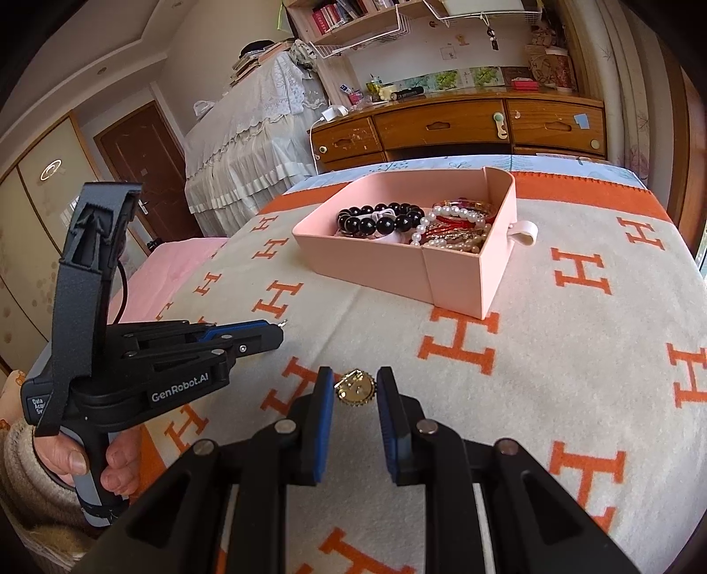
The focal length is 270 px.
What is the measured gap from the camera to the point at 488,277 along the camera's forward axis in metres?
0.140

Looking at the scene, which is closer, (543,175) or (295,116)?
(543,175)

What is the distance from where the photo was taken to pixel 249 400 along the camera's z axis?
175 millimetres

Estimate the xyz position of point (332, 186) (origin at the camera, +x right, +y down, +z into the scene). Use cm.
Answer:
(-3.9, -20.8, 44.2)

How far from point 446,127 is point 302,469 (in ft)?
3.234

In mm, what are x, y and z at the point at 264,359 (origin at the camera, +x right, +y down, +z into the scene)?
(-70, 43, 199)

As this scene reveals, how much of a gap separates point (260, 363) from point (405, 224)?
0.161 meters

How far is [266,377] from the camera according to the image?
7.30 inches

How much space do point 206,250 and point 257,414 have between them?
3.076 ft

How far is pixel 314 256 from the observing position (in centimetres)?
23.5

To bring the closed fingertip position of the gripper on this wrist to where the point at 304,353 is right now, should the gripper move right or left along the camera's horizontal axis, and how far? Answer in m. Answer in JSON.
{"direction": "left", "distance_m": 0.037}

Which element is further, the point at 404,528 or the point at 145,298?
the point at 145,298

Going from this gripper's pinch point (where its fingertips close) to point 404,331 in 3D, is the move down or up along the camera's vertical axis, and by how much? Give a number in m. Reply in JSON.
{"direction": "up", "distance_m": 0.019}

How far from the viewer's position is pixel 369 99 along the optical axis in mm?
1062

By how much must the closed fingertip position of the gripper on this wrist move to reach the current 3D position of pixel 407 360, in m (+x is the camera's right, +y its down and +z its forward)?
(0.030, -0.003, 0.026)

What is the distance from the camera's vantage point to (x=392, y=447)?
0.074 meters

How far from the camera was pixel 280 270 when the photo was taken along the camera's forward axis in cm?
29.1

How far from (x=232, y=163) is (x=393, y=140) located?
0.988 meters

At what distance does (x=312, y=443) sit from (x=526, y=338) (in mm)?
129

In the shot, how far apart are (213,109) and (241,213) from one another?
2.819 feet

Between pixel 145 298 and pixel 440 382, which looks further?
pixel 145 298

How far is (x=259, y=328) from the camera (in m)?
0.180

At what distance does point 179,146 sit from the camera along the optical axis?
2385mm

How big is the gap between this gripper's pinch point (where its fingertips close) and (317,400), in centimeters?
3.8

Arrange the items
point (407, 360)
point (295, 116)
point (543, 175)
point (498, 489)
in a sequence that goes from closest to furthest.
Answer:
point (498, 489) < point (407, 360) < point (543, 175) < point (295, 116)

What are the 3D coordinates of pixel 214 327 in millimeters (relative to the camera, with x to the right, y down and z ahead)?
(-99, 16, 173)

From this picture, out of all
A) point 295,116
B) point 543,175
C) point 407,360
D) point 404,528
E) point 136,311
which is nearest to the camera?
point 404,528
